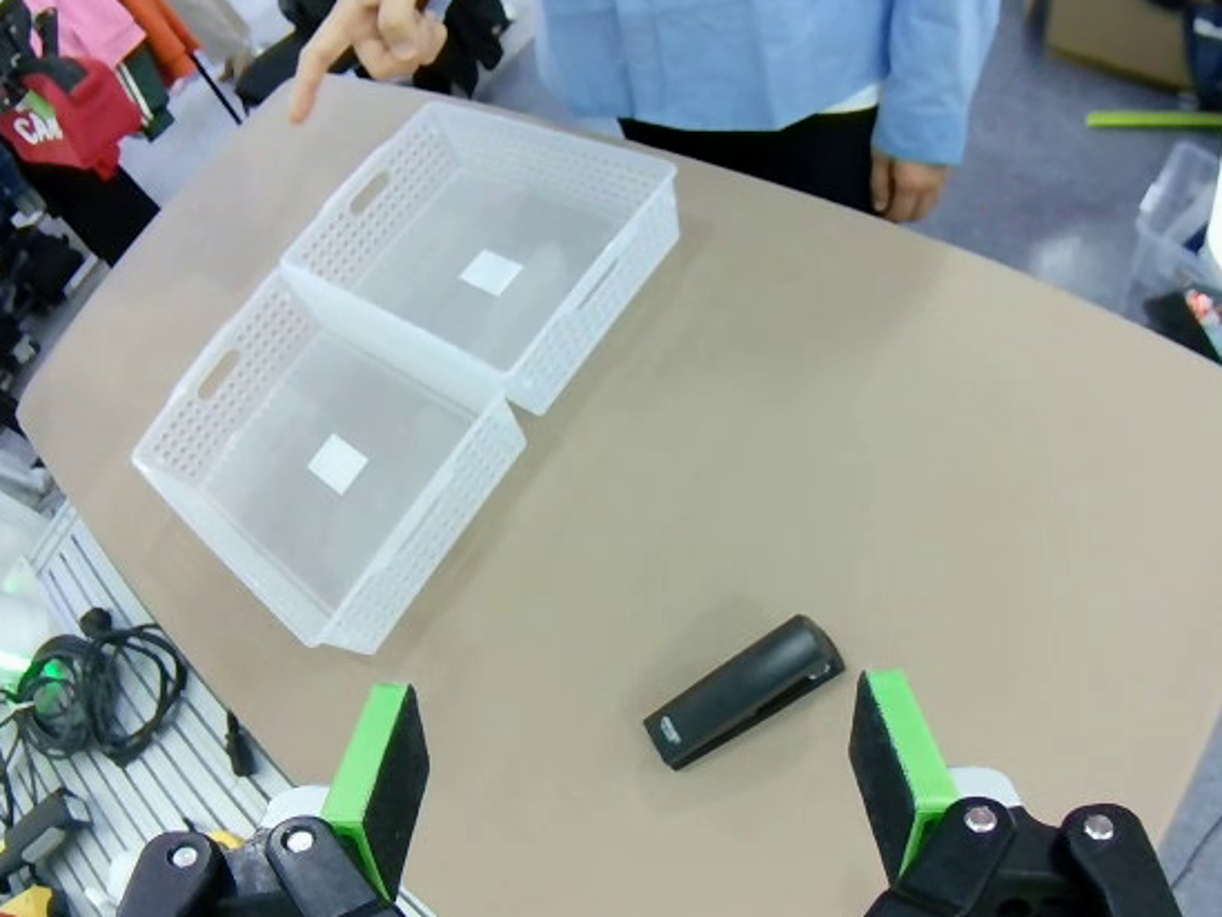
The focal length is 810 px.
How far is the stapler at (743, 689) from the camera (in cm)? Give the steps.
Real size ≈ 11.5 cm
Edges: (655, 744), (829, 638)
Size in the image = √((829 - 655)² + (744 - 638)²) = 204 px
Depth = focal length · real size / size in the image = 810 · 11.5 / 204 = 45.7 cm
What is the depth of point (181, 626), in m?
0.605
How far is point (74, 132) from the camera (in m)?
0.543
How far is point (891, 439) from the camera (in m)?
0.519
